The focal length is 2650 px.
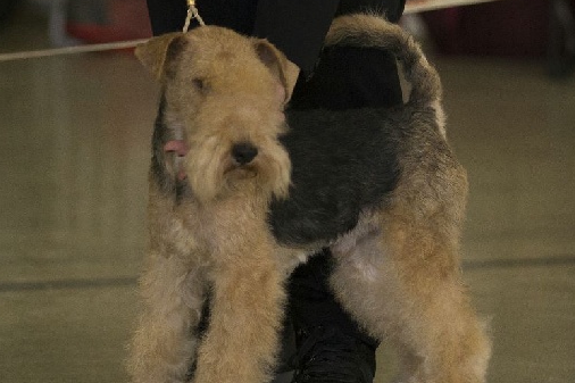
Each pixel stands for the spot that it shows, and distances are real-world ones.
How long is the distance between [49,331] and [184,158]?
1789 millimetres

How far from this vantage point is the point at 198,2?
538 centimetres

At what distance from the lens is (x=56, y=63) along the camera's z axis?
1534 centimetres

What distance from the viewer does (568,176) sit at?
392 inches

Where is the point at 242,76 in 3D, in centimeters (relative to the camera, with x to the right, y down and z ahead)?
(-8, -20, 451)

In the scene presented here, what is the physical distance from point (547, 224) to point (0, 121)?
3.99m

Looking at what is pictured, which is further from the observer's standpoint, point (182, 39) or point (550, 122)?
point (550, 122)

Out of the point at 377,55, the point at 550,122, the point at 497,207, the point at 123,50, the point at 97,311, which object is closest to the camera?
the point at 377,55

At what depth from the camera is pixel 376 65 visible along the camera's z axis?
5533mm

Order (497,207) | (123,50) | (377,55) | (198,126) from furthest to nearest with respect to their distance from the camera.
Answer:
(123,50) > (497,207) > (377,55) > (198,126)

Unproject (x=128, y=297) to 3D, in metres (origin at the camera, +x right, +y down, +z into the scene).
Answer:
(-0.42, 0.28, 6.95)

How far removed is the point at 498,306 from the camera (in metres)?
6.83

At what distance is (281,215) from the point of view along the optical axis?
4931mm

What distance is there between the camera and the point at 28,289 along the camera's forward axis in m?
7.06

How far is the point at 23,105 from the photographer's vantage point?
12.7 meters

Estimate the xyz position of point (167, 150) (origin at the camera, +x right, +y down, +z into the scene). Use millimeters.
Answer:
(-217, -74, 4786)

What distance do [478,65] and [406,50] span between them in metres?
10.5

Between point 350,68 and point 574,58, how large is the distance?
953 centimetres

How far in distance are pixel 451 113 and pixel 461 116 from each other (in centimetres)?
18

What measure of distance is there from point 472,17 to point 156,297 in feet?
37.0

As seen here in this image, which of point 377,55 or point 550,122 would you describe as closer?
point 377,55

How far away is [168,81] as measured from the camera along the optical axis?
4787mm

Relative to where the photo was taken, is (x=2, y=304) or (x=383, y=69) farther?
(x=2, y=304)
